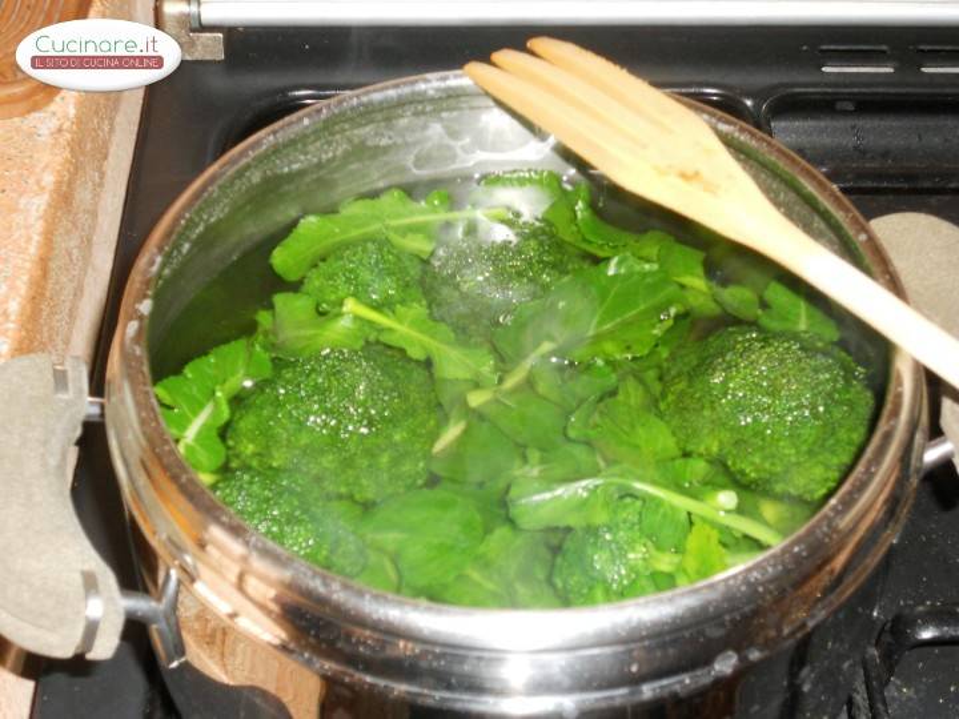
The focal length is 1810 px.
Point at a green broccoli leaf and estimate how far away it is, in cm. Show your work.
Location: (605, 495)
Opposite edges: (506, 495), (781, 535)
Size in the image = sqrt((781 - 506)**2 + (535 - 495)**2) = 278 px
Actual size ~ 8.2 cm
Depth = focal length * actual size / size in the image = 1810 * 8.2 / 278 = 53.4 cm
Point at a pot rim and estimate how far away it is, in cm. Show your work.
Location: (453, 617)
Opposite edges: (107, 417), (886, 490)
Size in the image = sqrt((886 - 107)**2 + (490 - 417)**2) = 782 px
Actual size ~ 20.2 cm
Depth = focal length * actual size / size in the image = 1810 * 20.2 / 782 = 46.8 cm
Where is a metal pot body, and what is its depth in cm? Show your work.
Location: (446, 633)
Opposite edges: (133, 273), (866, 639)
Size in the image = sqrt((866 - 133)**2 + (639 - 273)**2) = 819 px
Actual size ~ 21.6 cm
Depth = focal length * actual size / size in the image = 1810 * 21.6 / 819 = 47.7 cm
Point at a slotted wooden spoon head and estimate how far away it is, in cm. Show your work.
Location: (636, 139)
Opposite edges: (494, 53), (779, 219)
Size in the image = sqrt((779 - 494)**2 + (219 - 53)**2) = 330 px
Actual size ~ 10.2 cm
Depth = focal length * actual size / size in the image = 1810 * 10.2 / 330 = 55.9 cm
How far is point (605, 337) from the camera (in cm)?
59.6
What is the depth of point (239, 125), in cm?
71.8
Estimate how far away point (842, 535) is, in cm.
47.3
